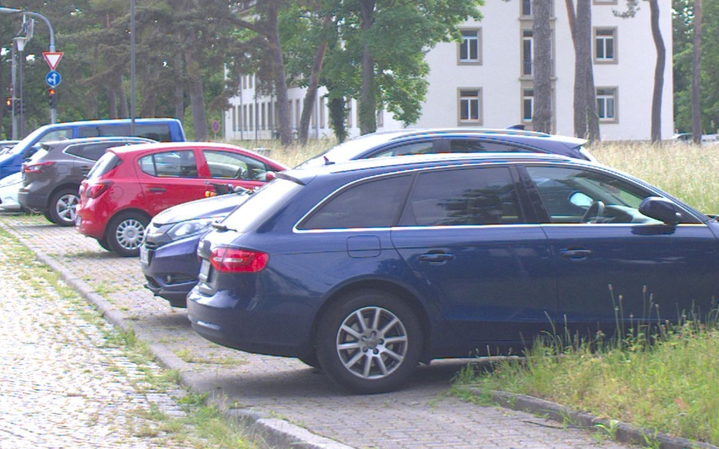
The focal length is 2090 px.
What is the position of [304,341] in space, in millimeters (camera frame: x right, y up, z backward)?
(-335, -710, -12725)

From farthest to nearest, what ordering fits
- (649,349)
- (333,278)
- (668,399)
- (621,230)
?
(621,230), (333,278), (649,349), (668,399)

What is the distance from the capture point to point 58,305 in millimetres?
20269

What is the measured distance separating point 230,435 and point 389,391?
1689 millimetres

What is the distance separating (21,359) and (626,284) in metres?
4.72

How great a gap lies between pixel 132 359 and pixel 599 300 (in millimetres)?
4244

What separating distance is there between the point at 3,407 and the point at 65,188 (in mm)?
24878

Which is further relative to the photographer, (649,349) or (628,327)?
(628,327)

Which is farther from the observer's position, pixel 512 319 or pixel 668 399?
pixel 512 319

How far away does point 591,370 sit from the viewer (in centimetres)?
1163

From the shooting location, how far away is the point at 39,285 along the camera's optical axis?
22714 mm

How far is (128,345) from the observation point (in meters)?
16.6

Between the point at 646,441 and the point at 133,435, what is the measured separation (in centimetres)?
301

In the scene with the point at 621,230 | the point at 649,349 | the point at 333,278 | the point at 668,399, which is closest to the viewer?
the point at 668,399

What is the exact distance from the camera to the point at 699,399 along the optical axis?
10.5m

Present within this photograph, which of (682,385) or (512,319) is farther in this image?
(512,319)

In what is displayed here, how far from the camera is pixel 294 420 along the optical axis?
11827 mm

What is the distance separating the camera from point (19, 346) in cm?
1599

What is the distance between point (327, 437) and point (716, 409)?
2097mm

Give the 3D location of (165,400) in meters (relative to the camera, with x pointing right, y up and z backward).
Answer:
(-1.24, -1.12, -13.42)

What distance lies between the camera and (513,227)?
13.0m

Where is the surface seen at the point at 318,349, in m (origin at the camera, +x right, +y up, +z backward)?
(-0.24, -0.75, -12.72)

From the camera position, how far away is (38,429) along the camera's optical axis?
38.4 feet
